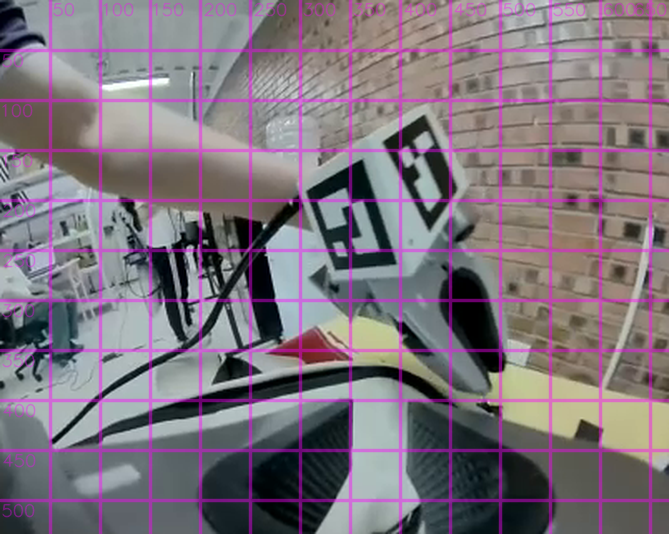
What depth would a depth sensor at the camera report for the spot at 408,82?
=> 798 mm.
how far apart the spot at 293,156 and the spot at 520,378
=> 1107 mm.
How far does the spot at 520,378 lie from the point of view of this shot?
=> 234 mm.
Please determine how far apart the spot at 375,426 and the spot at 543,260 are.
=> 732 mm.
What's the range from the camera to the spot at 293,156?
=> 1065 mm.
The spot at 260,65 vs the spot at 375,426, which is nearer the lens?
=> The spot at 375,426.
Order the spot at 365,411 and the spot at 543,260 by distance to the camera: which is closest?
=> The spot at 365,411.
